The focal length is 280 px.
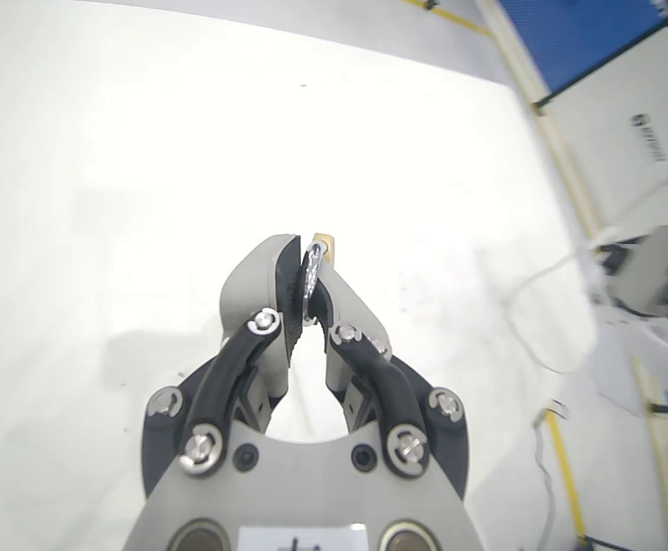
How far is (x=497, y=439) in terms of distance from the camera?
38.6cm

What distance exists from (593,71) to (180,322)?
341.6 centimetres

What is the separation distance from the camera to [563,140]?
99.23 inches

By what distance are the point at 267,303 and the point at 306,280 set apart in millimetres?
23

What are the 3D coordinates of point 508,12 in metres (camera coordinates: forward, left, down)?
(2.426, -1.633, -2.429)

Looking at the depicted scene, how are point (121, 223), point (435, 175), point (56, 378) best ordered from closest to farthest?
1. point (56, 378)
2. point (121, 223)
3. point (435, 175)

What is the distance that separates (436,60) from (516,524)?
2786 mm

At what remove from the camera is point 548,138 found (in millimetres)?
2582

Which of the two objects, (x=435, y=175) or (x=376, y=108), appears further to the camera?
(x=435, y=175)

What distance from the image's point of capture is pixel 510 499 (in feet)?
4.83

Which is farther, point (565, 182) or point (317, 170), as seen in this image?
point (565, 182)

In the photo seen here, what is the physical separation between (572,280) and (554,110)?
2.85 m

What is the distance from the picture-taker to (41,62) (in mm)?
177

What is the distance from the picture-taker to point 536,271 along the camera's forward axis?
0.51 metres

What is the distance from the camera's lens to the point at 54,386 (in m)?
0.16

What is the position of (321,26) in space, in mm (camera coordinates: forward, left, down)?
(1363, 57, -1296)

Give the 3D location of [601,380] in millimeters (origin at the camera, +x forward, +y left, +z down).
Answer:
(2130, -1982, 780)

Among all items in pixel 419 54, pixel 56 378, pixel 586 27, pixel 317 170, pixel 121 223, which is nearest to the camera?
pixel 56 378

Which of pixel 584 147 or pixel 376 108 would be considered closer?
pixel 376 108

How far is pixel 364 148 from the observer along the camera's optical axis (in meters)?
0.34

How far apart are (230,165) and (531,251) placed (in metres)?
0.52

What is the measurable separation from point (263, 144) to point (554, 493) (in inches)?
94.26

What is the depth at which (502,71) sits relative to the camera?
7.868ft
